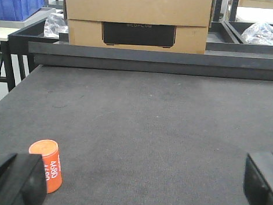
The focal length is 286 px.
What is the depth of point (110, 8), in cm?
91.3
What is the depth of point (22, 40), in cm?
134.8
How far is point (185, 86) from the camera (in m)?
0.862
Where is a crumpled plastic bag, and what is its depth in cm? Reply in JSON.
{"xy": [266, 34], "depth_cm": 118.5}
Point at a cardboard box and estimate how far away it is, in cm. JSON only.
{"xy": [137, 13], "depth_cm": 91.4}
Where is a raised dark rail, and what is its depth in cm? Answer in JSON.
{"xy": [183, 63], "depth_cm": 92.8}
